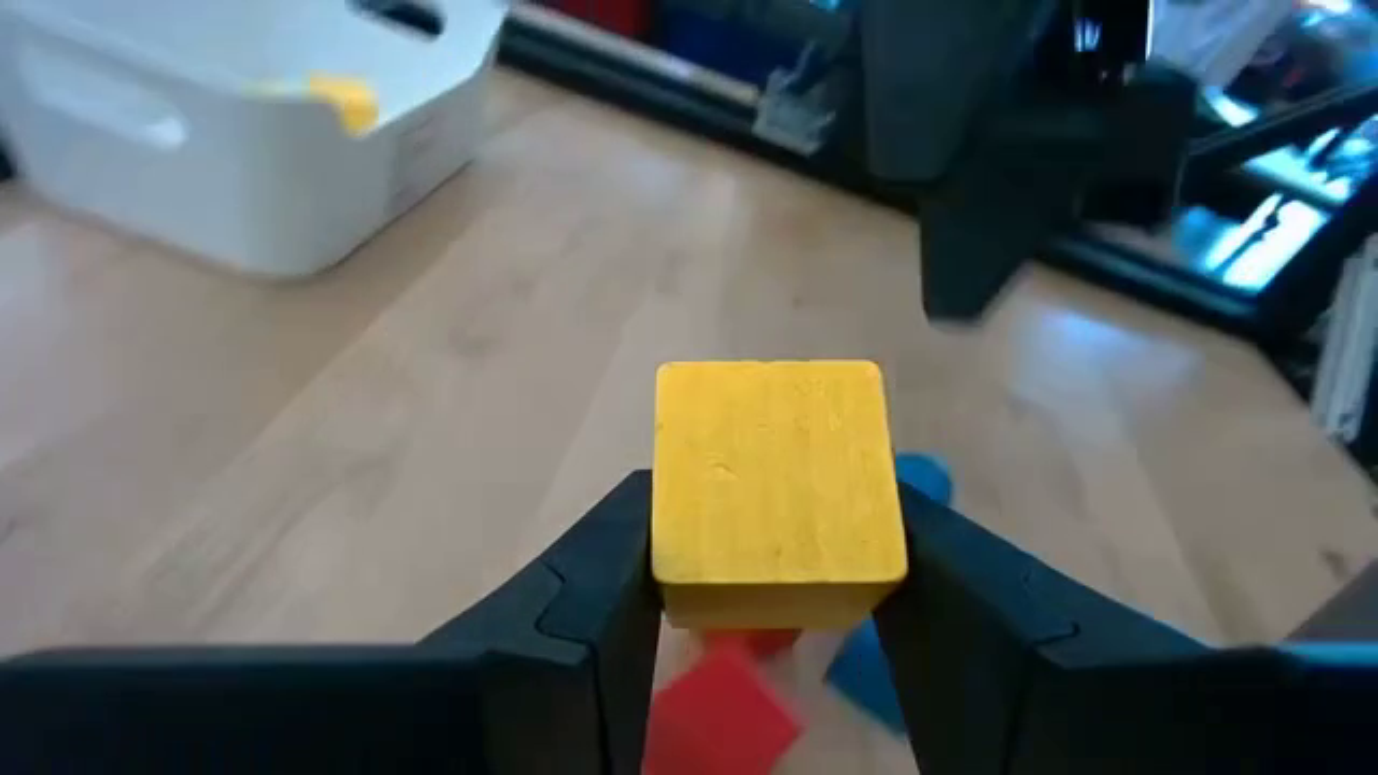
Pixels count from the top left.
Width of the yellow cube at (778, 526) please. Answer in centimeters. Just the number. 2.9
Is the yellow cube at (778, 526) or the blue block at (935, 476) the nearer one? yellow cube
